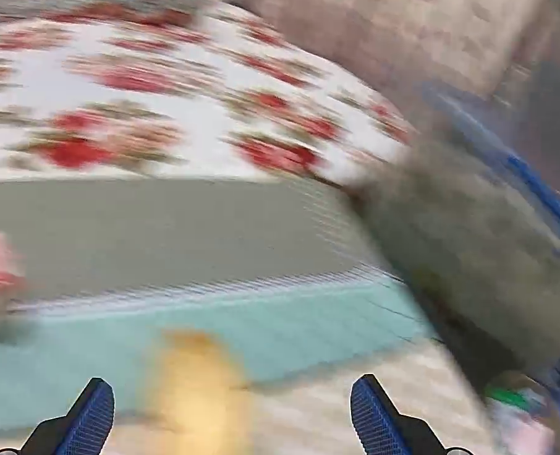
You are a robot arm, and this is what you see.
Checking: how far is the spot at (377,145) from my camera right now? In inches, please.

35.6 in or so.

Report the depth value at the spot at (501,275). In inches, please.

Estimated at 18.5 in.

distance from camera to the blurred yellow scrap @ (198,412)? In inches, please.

Estimated at 7.6 in.

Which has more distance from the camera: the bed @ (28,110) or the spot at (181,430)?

That would be the bed @ (28,110).

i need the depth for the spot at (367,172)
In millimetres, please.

Roughly 773 mm.

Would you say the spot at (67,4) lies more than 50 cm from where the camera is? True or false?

True

